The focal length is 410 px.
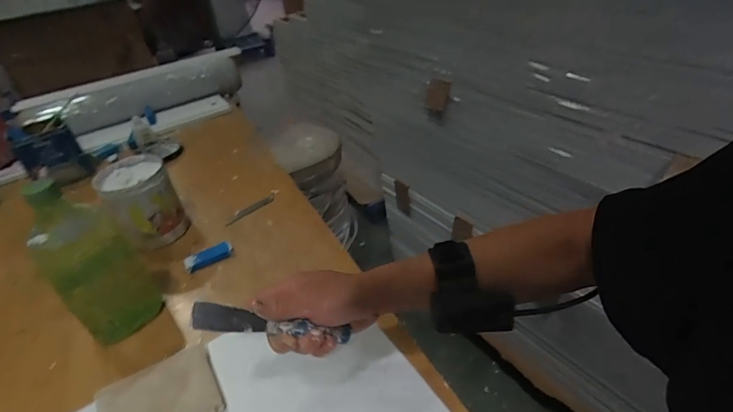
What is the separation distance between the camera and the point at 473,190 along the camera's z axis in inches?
39.99

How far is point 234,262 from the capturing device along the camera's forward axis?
607 mm

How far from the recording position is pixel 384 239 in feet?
6.234

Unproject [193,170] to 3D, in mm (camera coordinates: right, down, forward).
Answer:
(-361, -75, 847)

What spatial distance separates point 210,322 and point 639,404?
0.932 meters

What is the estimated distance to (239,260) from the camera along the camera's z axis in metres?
0.612

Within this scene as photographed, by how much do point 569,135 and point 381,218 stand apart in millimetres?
1158

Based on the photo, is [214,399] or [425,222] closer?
[214,399]

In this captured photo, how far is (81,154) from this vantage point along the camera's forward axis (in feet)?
2.733

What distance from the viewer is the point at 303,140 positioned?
46.66 inches

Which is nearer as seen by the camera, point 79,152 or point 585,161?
point 585,161

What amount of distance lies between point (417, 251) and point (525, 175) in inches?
22.64

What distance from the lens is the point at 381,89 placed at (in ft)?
3.545

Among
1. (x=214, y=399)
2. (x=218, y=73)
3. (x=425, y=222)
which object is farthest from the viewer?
(x=425, y=222)

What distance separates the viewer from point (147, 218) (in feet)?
2.007

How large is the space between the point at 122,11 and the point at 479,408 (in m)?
1.458

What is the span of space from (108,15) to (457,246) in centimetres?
118.3

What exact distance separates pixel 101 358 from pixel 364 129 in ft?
4.417

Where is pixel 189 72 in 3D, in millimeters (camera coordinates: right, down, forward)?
(-462, -348, 1058)

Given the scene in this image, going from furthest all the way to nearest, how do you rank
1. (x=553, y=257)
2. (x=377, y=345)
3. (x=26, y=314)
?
(x=26, y=314) → (x=377, y=345) → (x=553, y=257)

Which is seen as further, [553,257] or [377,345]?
[377,345]

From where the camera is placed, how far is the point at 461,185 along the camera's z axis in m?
1.029

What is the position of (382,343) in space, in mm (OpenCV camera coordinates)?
(18, 156, 457)
